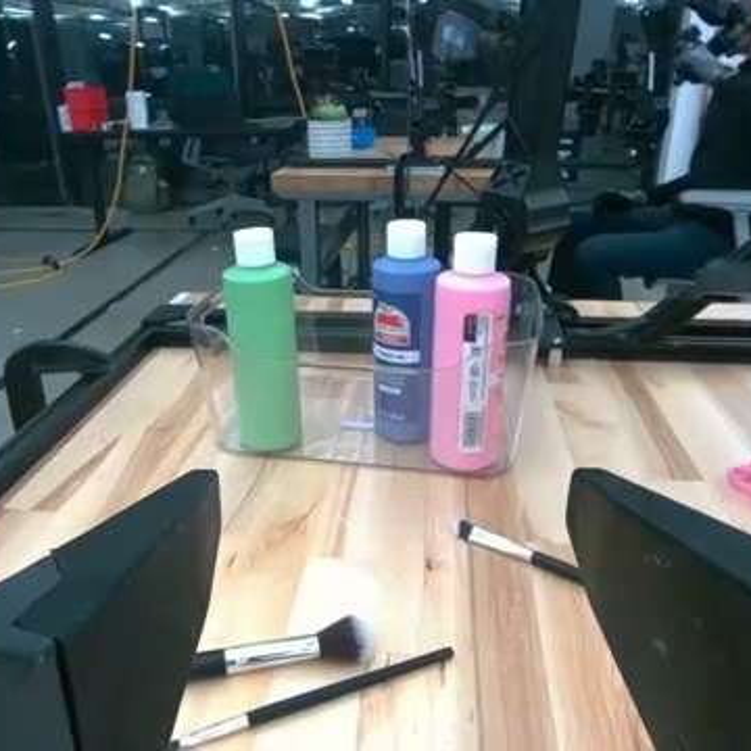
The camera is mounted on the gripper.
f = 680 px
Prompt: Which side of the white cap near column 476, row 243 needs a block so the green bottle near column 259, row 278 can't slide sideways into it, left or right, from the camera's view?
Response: left

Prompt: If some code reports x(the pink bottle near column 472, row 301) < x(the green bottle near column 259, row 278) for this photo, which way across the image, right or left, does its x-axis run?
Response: left

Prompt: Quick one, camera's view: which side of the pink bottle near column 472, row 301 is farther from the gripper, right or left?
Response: right

